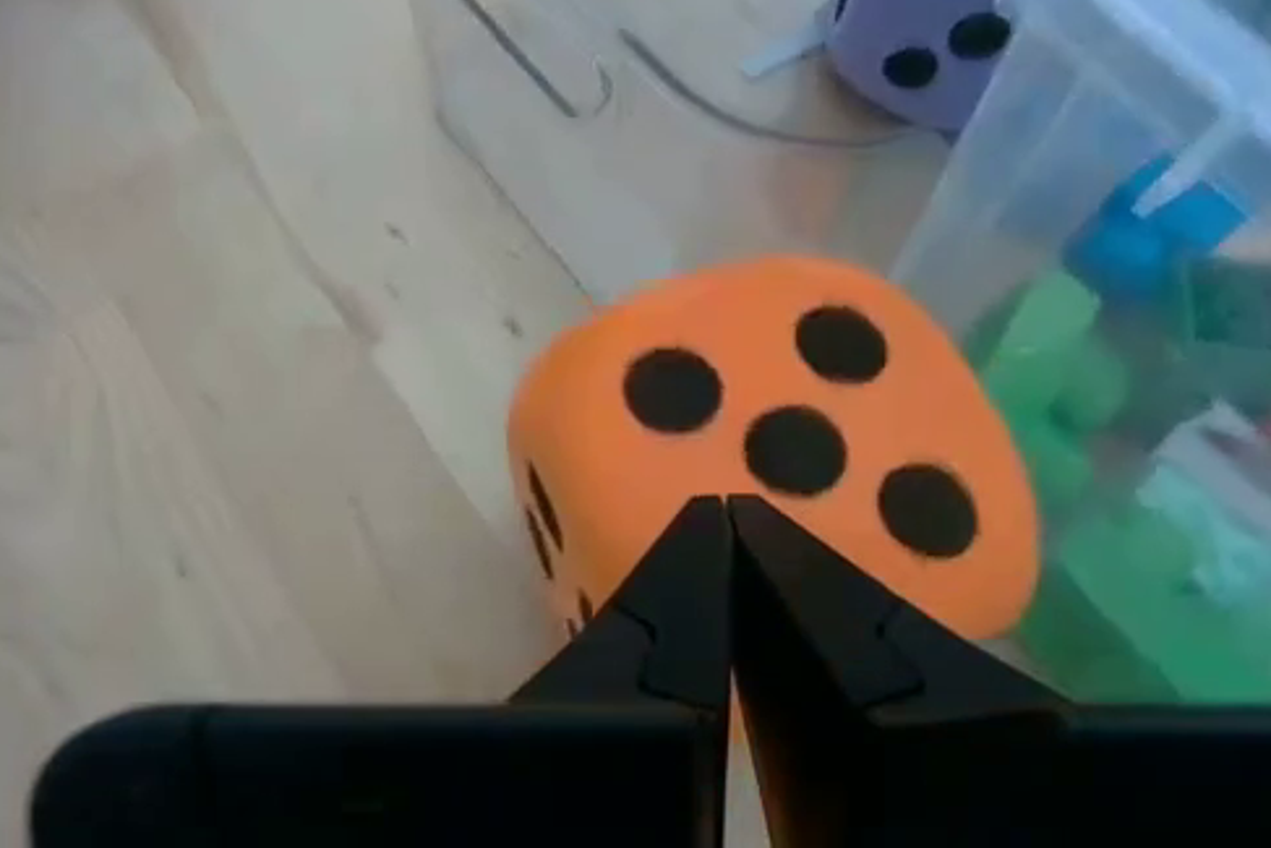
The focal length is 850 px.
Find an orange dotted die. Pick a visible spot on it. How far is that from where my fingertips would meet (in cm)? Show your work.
Where the fingertips would meet: at (717, 527), depth ≈ 10.9 cm
Orange dotted die: at (765, 379), depth ≈ 13.8 cm
Forward = object depth - fingertip depth = 13.8 - 10.9 = 2.9 cm
Right of the fingertips ≈ 1.1 cm
Down from the fingertips ≈ -1.9 cm
Straight-line distance = sqrt(forward^2 + right^2 + down^2) = sqrt(2.9^2 + 1.1^2 + (-1.9)^2) = 3.6 cm
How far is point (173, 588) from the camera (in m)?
0.187
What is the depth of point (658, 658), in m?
0.063
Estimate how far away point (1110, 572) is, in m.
0.189
